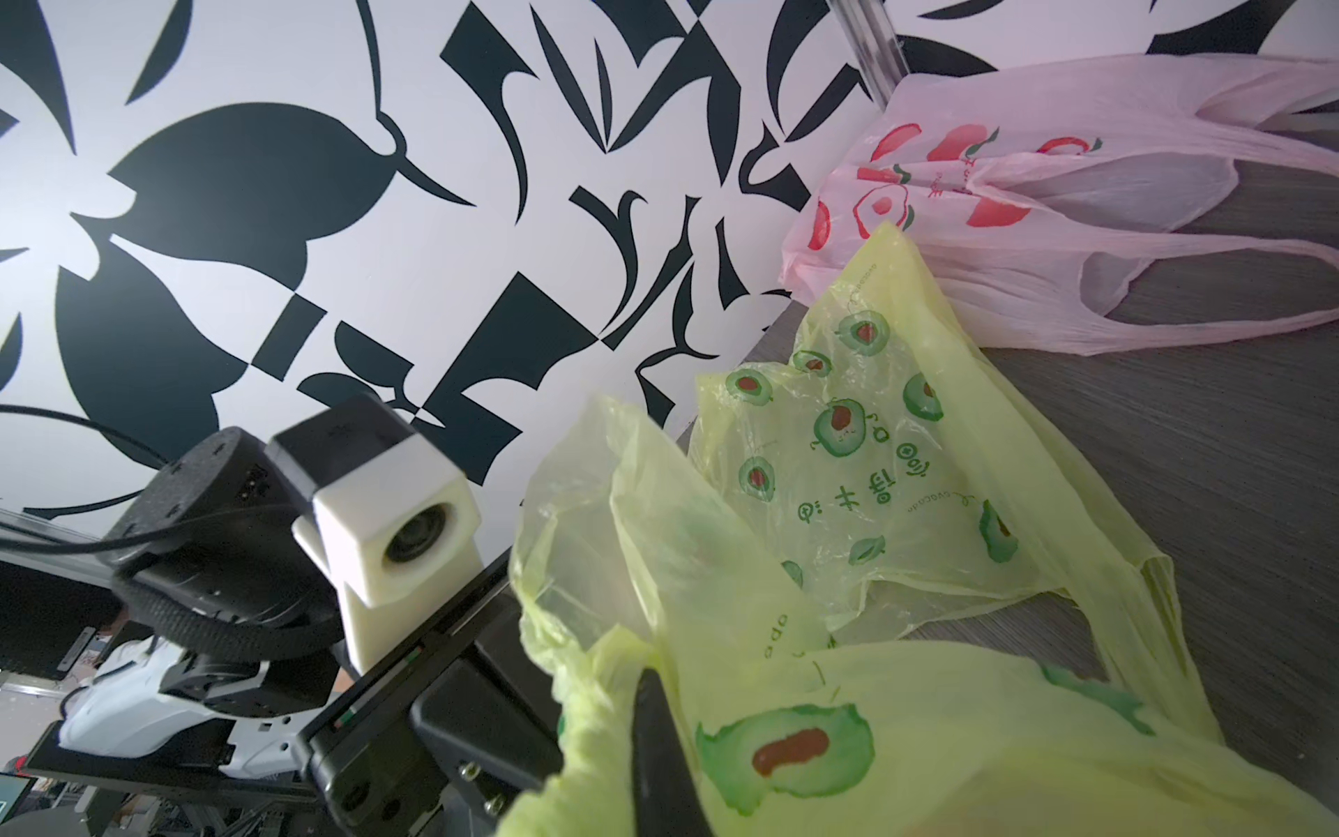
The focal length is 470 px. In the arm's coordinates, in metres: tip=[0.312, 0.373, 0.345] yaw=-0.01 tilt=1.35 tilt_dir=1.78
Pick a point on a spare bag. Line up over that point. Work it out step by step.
Spare bag: at (891, 464)
Spot straight below the gripper: (648, 689)
Error right in the picture ≈ 0.010 m
Error up in the picture ≈ 0.244 m
Picture right, in the arm's axes = (cos(yaw), sin(yaw)) = (cos(-0.01), sin(-0.01)) = (1.000, -0.010)
Picture up, in the arm's axes = (-sin(yaw), cos(yaw)) = (0.010, 1.000)
Move = error right * picture right + error up * picture up = 0.010 * (1.000, -0.010) + 0.244 * (0.010, 1.000) = (0.012, 0.244) m
Target = tip + move = (0.312, 0.373) + (0.012, 0.244) = (0.324, 0.617) m
Length of the move = sqrt(0.012^2 + 0.244^2) = 0.244 m
Lined up before moving (within 0.02 m)? 0.244 >= 0.02, so no
